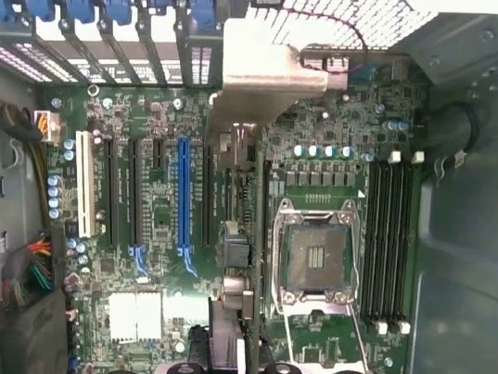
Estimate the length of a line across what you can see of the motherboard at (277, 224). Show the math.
Actual span ≈ 31.7 cm
Edges: (52, 223), (416, 225)
Span in the image = sqrt((416 - 52)^2 + (225 - 223)^2) = 364 px
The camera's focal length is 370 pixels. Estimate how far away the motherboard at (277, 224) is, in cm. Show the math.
Distance = focal length * actual span / span in the image = 370 * 31.7 / 364 = 32.2 cm
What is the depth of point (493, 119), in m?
0.238
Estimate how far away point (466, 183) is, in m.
0.266
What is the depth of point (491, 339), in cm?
23.8
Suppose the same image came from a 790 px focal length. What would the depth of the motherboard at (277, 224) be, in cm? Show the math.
Distance = focal length * actual span / span in the image = 790 * 31.7 / 364 = 68.8 cm
